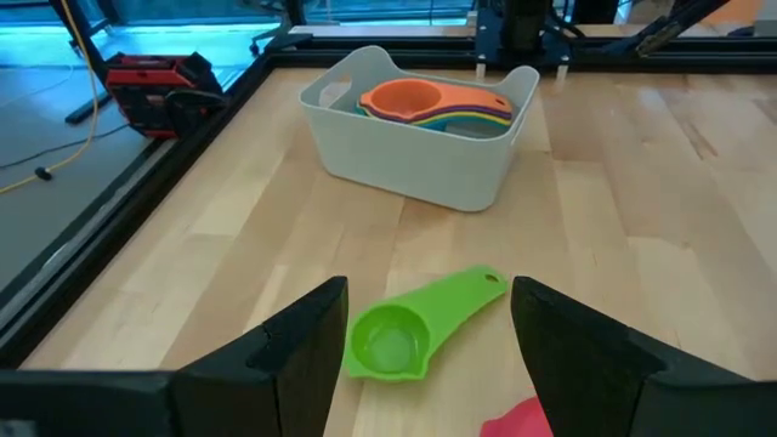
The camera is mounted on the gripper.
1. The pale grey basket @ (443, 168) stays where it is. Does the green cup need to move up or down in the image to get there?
Up.
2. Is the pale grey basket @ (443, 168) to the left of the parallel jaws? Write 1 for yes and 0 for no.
0
